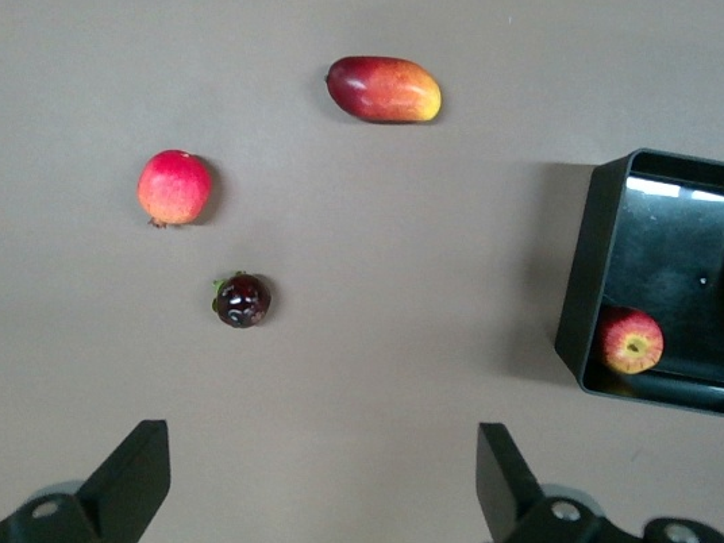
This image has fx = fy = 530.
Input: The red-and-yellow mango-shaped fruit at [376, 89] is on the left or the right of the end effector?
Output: Horizontally, the red-and-yellow mango-shaped fruit at [376, 89] is offset from the gripper to the right.
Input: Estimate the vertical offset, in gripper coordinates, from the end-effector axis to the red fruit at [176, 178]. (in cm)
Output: The gripper's vertical error to the red fruit at [176, 178], expressed in its own frame, is 10.4 centimeters up.
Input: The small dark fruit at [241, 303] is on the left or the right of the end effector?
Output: Horizontally, the small dark fruit at [241, 303] is offset from the gripper to the left.
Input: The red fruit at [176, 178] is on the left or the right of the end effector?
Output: Horizontally, the red fruit at [176, 178] is offset from the gripper to the left.
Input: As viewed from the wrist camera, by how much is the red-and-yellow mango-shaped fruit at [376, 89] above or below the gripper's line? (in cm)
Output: On the wrist cam picture, the red-and-yellow mango-shaped fruit at [376, 89] is away from where the fingers aim, vertically, by 19.3 centimeters up.
